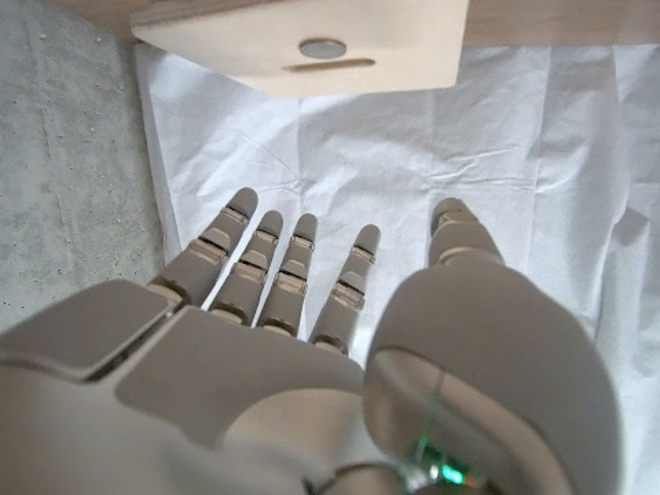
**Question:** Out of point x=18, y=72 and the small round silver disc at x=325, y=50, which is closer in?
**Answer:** The small round silver disc at x=325, y=50 is nearer the lens.

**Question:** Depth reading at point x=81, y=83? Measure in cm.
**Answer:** It's 39.9 cm away.

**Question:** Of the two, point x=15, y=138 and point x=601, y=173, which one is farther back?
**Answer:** Point x=601, y=173.

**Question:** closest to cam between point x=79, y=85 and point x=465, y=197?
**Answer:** Pretty sure it's point x=79, y=85.

